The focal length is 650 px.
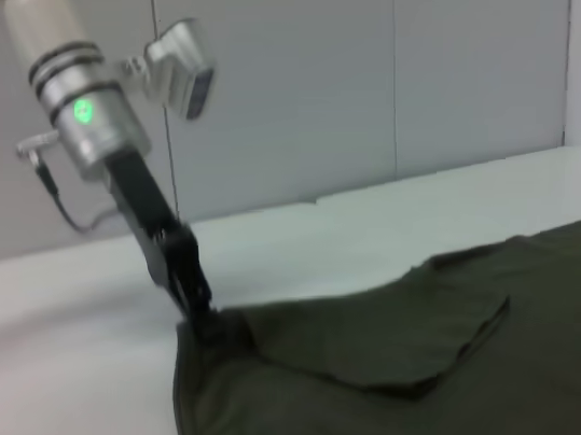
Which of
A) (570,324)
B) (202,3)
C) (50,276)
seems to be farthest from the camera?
(202,3)

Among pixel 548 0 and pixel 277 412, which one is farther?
pixel 548 0

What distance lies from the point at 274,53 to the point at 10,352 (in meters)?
0.56

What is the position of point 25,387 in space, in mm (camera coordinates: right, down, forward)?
(-189, 121, 475)

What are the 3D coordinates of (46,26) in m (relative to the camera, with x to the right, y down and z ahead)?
(-0.188, -0.148, 0.513)

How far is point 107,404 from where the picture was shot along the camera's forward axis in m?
0.44

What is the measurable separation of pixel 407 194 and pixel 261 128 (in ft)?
0.79

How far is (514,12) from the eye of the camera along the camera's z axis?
1142 mm

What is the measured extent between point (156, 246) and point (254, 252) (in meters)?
0.25

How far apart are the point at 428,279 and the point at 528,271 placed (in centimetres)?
9.6

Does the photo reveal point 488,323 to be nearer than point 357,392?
No

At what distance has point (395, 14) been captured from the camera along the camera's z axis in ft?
3.35

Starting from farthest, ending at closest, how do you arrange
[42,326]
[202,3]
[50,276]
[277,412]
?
1. [202,3]
2. [50,276]
3. [42,326]
4. [277,412]

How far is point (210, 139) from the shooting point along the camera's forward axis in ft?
3.00

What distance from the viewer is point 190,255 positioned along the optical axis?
512 millimetres

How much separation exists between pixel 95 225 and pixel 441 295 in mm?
472

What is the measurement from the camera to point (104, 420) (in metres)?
0.42

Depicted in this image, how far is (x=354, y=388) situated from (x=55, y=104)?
1.022 feet

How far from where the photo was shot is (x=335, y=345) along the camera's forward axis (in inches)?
18.85

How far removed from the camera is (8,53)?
0.76 metres

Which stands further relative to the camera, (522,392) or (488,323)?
(488,323)

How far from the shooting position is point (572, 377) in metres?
0.42

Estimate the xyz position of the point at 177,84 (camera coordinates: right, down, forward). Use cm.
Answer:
(-9.4, -11.0, 54.4)
